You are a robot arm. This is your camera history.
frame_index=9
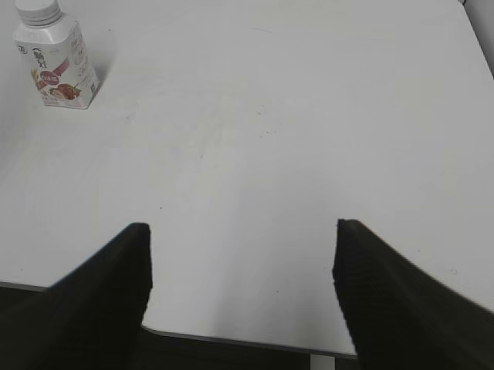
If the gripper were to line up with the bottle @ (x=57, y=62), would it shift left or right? left
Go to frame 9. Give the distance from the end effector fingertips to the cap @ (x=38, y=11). 31.9 cm
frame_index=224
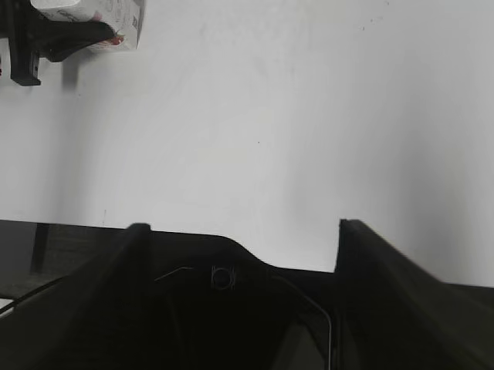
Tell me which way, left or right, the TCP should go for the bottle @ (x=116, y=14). left
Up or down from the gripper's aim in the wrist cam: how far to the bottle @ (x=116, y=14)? 5.9 cm up
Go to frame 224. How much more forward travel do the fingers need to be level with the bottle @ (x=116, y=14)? 28.8 cm
